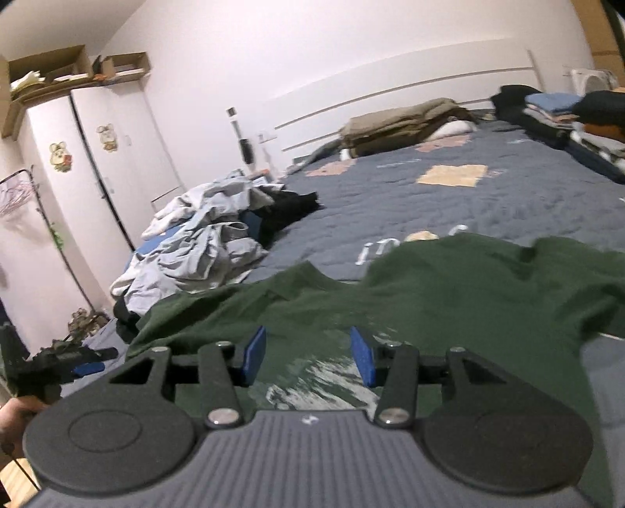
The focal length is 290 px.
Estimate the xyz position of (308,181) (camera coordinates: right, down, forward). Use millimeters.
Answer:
(-7, -363, 1285)

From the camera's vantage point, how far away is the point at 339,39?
54.08 inches

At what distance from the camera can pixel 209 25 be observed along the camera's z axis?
1527 mm

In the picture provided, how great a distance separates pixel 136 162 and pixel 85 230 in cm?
73.0

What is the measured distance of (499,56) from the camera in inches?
41.53

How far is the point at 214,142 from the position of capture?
6.801 ft

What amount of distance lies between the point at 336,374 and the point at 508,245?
26.6cm

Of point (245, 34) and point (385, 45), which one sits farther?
point (245, 34)

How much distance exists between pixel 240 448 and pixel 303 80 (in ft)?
6.412

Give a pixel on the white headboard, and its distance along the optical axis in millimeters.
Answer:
(410, 90), 1368 millimeters

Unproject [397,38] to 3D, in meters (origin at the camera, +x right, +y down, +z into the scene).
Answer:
(0.502, -1.285, 1.251)

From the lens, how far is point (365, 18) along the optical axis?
4.077 ft

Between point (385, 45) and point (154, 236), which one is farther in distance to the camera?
point (385, 45)

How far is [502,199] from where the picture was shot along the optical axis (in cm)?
49.3

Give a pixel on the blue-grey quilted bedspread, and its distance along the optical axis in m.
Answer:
(468,203), 0.531 m

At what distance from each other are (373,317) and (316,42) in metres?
1.801

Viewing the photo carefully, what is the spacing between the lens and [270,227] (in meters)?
0.716

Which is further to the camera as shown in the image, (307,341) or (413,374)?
(307,341)

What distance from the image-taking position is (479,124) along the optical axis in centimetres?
119.2
